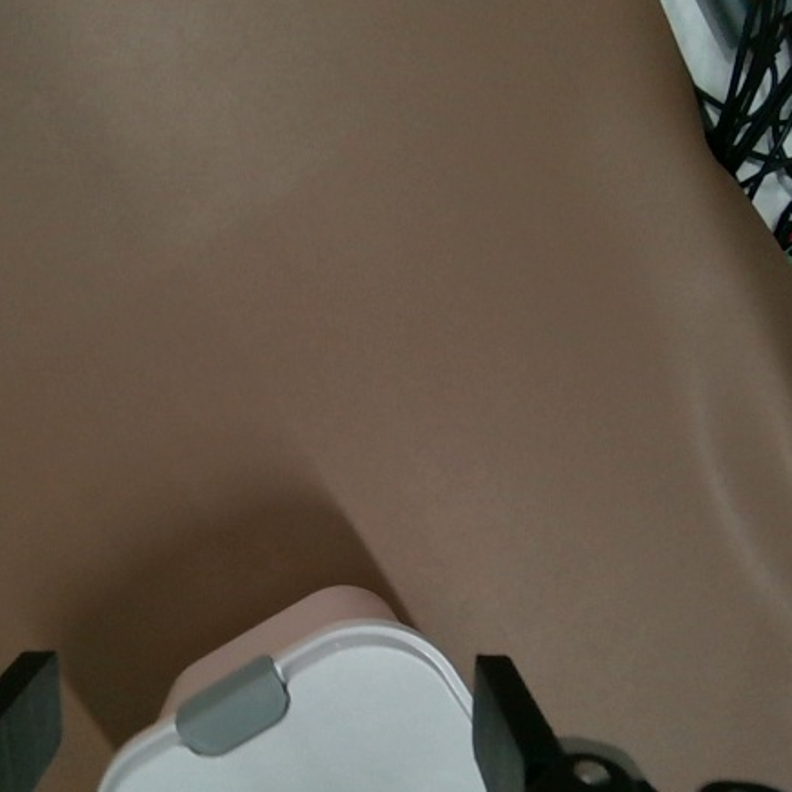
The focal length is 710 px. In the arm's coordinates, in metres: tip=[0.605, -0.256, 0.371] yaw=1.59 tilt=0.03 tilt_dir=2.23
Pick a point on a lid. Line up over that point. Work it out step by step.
Lid: pixel (333, 747)
Going straight down, the gripper lands at: (288, 482)
Offset right in the image: about 0.024 m
Offset up in the image: about -0.136 m
Image right, in the arm's axes = (cos(yaw), sin(yaw)) = (cos(1.59), sin(1.59)) = (-0.019, 1.000)
Image up, in the arm's axes = (-sin(yaw), cos(yaw)) = (-1.000, -0.019)
Move = offset right * image right + offset up * image up = 0.024 * (-0.019, 1.000) + (-0.136) * (-1.000, -0.019) = (0.136, 0.027) m
Goal = tip + move = (0.605, -0.256) + (0.136, 0.027) = (0.741, -0.229) m
Length of the move = sqrt(0.136^2 + 0.027^2) = 0.139 m
Lined up before the move (within 0.02 m)? 0.139 >= 0.02, so no
